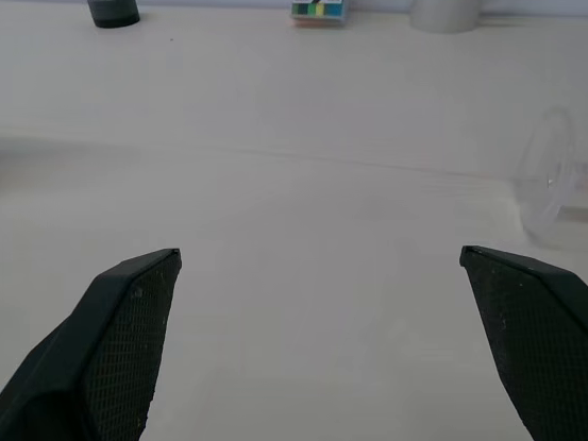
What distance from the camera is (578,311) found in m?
0.07

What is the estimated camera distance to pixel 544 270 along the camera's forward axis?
7.9 cm

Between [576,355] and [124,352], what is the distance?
0.07 metres

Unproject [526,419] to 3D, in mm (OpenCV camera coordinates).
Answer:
(43, 37, 78)

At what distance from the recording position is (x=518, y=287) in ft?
0.27

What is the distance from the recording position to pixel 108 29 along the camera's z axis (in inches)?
22.93

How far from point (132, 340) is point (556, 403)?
72mm

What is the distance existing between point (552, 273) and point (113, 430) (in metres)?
0.08

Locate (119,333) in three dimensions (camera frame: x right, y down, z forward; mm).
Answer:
(-28, 18, 66)

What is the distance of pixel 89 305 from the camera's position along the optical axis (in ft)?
0.22

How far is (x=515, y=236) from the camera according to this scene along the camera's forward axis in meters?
0.26

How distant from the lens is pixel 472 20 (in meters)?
0.55

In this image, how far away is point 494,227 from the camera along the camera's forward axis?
0.867ft

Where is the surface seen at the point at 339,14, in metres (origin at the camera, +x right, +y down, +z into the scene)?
(0.059, -0.270, 0.548)

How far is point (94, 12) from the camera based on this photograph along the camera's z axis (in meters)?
0.57
